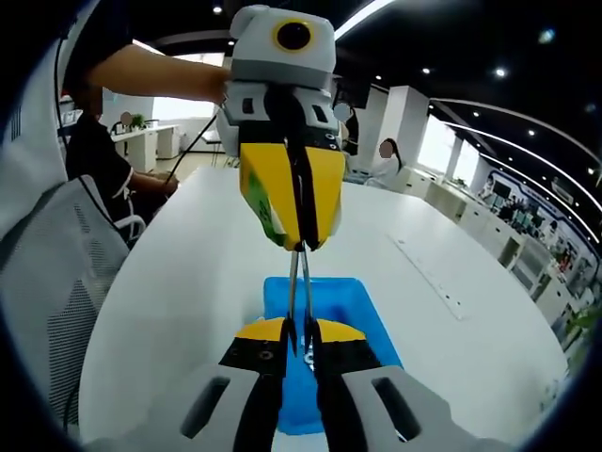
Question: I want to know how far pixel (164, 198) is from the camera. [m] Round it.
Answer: That's 0.72 m.

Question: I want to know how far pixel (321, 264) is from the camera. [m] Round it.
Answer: That's 0.35 m.

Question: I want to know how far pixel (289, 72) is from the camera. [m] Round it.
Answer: That's 0.12 m.

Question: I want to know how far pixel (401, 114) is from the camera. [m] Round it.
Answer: That's 3.15 m.

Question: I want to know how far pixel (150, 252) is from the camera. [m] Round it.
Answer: That's 0.27 m.

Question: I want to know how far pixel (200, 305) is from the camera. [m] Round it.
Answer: That's 0.22 m.

